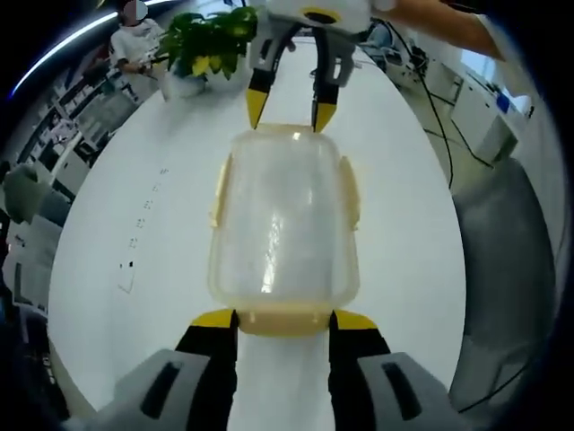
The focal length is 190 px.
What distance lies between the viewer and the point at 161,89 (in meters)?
0.489

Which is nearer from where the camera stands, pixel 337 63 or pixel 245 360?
pixel 337 63

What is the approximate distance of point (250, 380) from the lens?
176 millimetres

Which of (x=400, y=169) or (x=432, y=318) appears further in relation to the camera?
(x=400, y=169)

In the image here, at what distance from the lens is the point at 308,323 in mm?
106

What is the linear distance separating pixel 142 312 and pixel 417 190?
51.7 cm

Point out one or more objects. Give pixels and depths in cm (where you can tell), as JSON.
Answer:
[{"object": "white round tabletop", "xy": [117, 224]}, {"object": "person", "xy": [134, 40]}, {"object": "clear plastic food container", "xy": [283, 224]}, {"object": "potted plant", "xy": [208, 40]}, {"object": "yellow latch", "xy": [283, 320], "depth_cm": 10.7}]

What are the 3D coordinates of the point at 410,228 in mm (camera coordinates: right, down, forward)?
(193, 9, 244)

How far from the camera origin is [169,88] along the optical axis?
1.581ft

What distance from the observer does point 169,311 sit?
0.223 metres

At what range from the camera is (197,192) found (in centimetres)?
31.0

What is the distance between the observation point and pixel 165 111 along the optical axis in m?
0.512

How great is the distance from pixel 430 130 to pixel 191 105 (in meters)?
2.075

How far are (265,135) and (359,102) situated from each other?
0.373 meters

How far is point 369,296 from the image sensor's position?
212 millimetres

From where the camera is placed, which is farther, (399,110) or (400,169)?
(399,110)

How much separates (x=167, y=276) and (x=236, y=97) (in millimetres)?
503

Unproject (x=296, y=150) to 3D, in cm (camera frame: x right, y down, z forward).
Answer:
(1.4, -8.0, 20.0)
